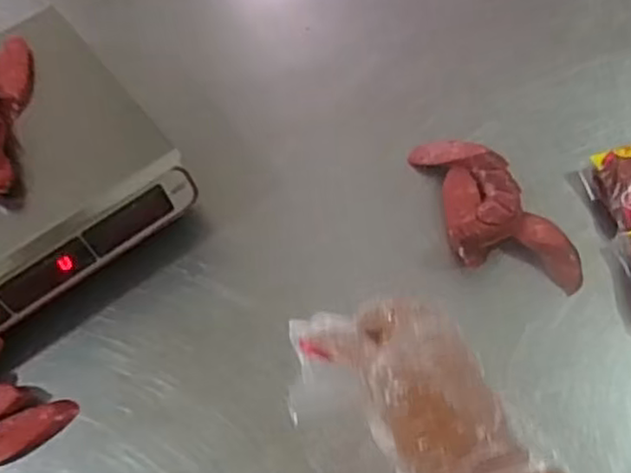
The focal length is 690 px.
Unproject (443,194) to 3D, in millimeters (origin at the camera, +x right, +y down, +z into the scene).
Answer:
(145, -45, 776)

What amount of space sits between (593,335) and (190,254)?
1.433ft

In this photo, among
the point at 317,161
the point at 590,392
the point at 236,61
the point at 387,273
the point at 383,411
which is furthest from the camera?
the point at 236,61

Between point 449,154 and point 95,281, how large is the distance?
1.346 feet

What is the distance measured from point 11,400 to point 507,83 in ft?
2.156

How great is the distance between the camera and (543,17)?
938mm

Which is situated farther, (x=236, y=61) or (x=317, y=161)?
(x=236, y=61)

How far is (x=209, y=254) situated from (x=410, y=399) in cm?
37.7

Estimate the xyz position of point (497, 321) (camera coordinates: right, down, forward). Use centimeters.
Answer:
(18.8, 8.8, 69.2)

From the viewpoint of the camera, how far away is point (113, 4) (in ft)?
3.321

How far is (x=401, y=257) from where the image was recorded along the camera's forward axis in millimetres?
747

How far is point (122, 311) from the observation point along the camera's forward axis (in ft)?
2.470

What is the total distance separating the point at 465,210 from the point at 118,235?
0.369 meters

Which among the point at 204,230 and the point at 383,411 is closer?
the point at 383,411

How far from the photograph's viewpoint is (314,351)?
0.518 metres

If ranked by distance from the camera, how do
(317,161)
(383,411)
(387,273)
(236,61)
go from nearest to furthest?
(383,411) → (387,273) → (317,161) → (236,61)

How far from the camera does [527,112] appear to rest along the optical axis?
82.6 cm

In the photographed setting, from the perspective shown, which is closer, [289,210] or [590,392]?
[590,392]

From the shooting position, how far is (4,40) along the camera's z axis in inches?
31.34

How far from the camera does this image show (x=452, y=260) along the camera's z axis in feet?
2.419

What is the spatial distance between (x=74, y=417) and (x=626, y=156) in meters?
0.633

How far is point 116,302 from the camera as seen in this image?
0.759 meters

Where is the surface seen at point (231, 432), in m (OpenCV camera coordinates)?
(-0.080, 0.191, 0.663)
